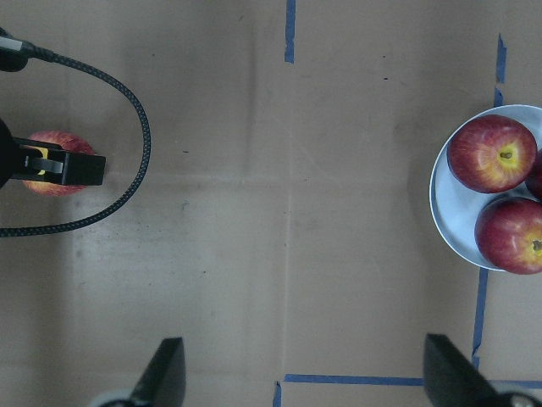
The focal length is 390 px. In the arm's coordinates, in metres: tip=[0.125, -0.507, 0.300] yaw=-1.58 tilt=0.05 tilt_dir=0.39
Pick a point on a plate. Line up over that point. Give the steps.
Plate: at (456, 205)
Where the gripper would land: (289, 241)
Error right in the image ≈ 0.190 m
Error up in the image ≈ 0.040 m
Image right, in the arm's axes = (cos(yaw), sin(yaw)) = (cos(-1.58), sin(-1.58)) = (-0.009, -1.000)
Image up, in the arm's axes = (-sin(yaw), cos(yaw)) = (1.000, -0.009)
Move = error right × image right + error up × image up = 0.190 × (-0.009, -1.000) + 0.040 × (1.000, -0.009) = (0.038, -0.190) m
Goal = tip + move = (0.125, -0.507) + (0.038, -0.190) = (0.163, -0.697) m
Length of the move = √(0.038² + (-0.190)²) = 0.194 m
Lined up to begin with (within 0.02 m)? 0.194 ≥ 0.02, so no
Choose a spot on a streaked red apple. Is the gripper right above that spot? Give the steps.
Streaked red apple: at (70, 142)
Where the gripper would land: (289, 241)
Error right in the image ≈ -0.227 m
Error up in the image ≈ 0.115 m
Image right, in the arm's axes = (cos(yaw), sin(yaw)) = (cos(-1.58), sin(-1.58)) = (-0.009, -1.000)
Image up, in the arm's axes = (-sin(yaw), cos(yaw)) = (1.000, -0.009)
Move = error right × image right + error up × image up = -0.227 × (-0.009, -1.000) + 0.115 × (1.000, -0.009) = (0.117, 0.226) m
Goal = tip + move = (0.125, -0.507) + (0.117, 0.226) = (0.242, -0.281) m
Length of the move = √(0.117² + 0.226²) = 0.254 m
Lined up (within 0.02 m)? 0.254 ≥ 0.02, so no
